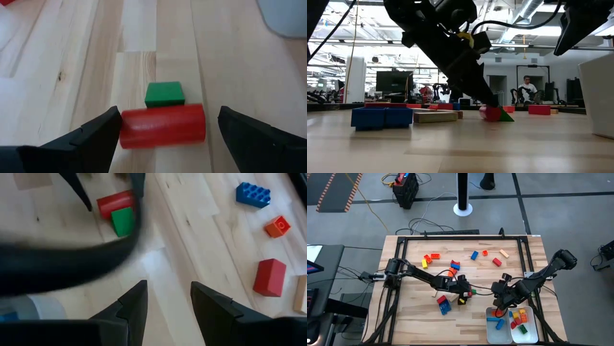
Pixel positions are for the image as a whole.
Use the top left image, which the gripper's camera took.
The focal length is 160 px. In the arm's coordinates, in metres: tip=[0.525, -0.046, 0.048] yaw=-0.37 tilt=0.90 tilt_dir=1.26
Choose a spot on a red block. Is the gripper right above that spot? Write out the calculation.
Red block: at (162, 126)
Going straight down, the gripper lands at: (169, 117)
Gap right in the image ≈ -0.005 m
Gap up in the image ≈ -0.005 m
Image right, in the arm's axes = (cos(yaw), sin(yaw)) = (cos(-0.37), sin(-0.37)) = (0.932, -0.362)
Image up, in the arm's axes = (-sin(yaw), cos(yaw)) = (0.362, 0.932)
Move = gap right * image right + gap up * image up = -0.005 * (0.932, -0.362) + (-0.005) * (0.362, 0.932) = (-0.006, -0.003) m
Target = tip + move = (0.525, -0.046) + (-0.006, -0.003) = (0.519, -0.049) m
Length of the move = sqrt((-0.006)^2 + (-0.003)^2) = 0.007 m
Lined up (within 0.02 m)? 0.007 < 0.02, so yes
